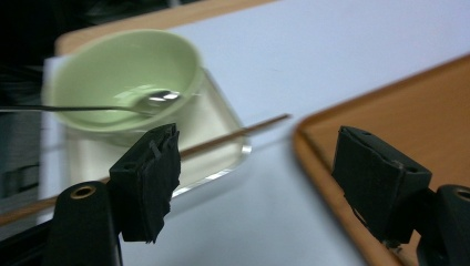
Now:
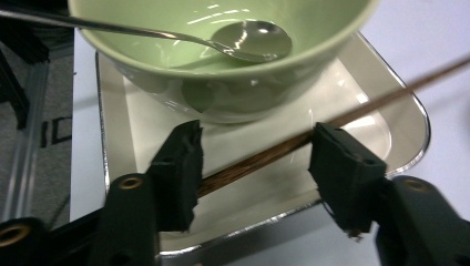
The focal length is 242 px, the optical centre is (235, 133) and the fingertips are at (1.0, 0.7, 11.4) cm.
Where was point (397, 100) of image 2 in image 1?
[239, 137]
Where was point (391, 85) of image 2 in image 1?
[236, 125]
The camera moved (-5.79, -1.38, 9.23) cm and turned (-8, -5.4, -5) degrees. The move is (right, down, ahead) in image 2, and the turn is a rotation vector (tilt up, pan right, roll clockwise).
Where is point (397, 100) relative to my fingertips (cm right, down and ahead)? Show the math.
In image 1: (239, 137)
Lens distortion: small
Without the rotation = (239, 137) rotated by (8, 5.4, 5) degrees = (263, 104)
Disparity in x = 263 - 397 = -134 px
Pixels from centre = 263 - 235 = 28 px
Depth = (focal length * move right - pixels from centre * move ahead) / disparity = (242 * (-5.79) - 28 * 9.23) / (-134) = (-1401.18 - 258.44) / (-134) = -1659.62 / (-134) = 12.4 cm
Right of the camera = (x - centre x) * depth / focal length = (397 - 235) * 12.4 / 242 = 8.3 cm
Down from the camera = (y - centre y) * depth / focal length = (100 - 133) * 12.4 / 242 = -1.7 cm
From the fingertips = (right, down, depth) - fingertips = (8.3, -1.7, 12.4) - (1.0, 0.7, 11.4) = (7.3, -2.4, 1.0) cm
Between the fingers? no
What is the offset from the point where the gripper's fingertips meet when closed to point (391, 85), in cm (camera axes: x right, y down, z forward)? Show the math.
In image 1: (236, 125)
Lens distortion: small
Without the rotation = (236, 125) rotated by (8, 5.4, 5) degrees = (261, 92)
Disparity in x = 261 - 391 = -130 px
Pixels from centre = 261 - 235 = 26 px
Depth = (focal length * move right - pixels from centre * move ahead) / disparity = (242 * (-5.79) - 26 * 9.23) / (-130) = (-1401.18 - 239.98) / (-130) = -1641.16 / (-130) = 12.6 cm
Right of the camera ~ 8.3 cm
Down from the camera ~ -2.5 cm
From the fingertips = (right, down, depth) - fingertips = (8.3, -2.5, 12.6) - (1.0, 0.7, 11.4) = (7.3, -3.2, 1.2) cm
Between the fingers? no
